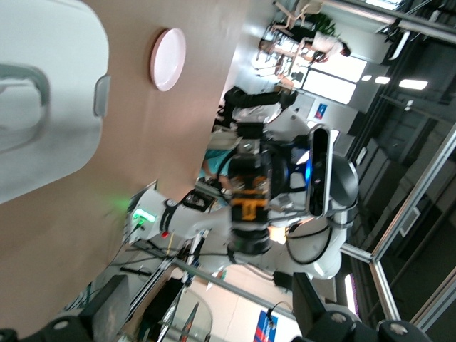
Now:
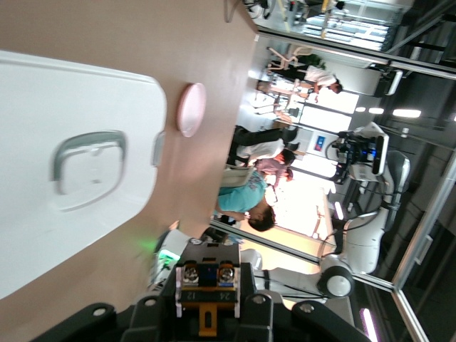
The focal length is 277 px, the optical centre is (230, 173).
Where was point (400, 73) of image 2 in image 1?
[407, 33]
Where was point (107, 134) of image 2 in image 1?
[10, 68]
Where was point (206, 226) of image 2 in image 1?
[190, 188]
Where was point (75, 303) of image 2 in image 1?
[30, 259]
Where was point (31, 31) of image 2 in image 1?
out of view
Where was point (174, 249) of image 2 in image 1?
[149, 210]
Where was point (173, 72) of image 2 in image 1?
[143, 11]
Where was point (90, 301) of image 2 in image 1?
[51, 257]
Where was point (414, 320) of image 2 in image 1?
[387, 290]
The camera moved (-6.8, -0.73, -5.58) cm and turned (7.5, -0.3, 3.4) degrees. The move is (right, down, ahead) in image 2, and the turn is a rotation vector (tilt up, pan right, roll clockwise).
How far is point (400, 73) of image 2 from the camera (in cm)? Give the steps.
Match in image 1: (407, 33)
Lens distortion: small
Corrected for the turn = (407, 33) rotated by (-7.5, 0.3, -3.4) degrees = (392, 66)
Shift in x = 392 − 400 = -8 px, too small to triangulate
Depth by eye ≈ 124.1 cm
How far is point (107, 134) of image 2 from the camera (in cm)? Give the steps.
Match in image 1: (10, 68)
Lens distortion: small
Corrected for the turn = (10, 68) rotated by (-7.5, 0.3, -3.4) degrees = (16, 120)
Shift in x = 16 − 107 = -91 px
Pixels from centre = 16 − 230 = -214 px
Depth = (focal length × move right − pixels from centre × move ahead) / shift = (277 × (-6.8) − (-214) × (-5.58)) / (-91) = (-1883.6 − 1194.12) / (-91) = -3077.72 / (-91) = 33.8 cm
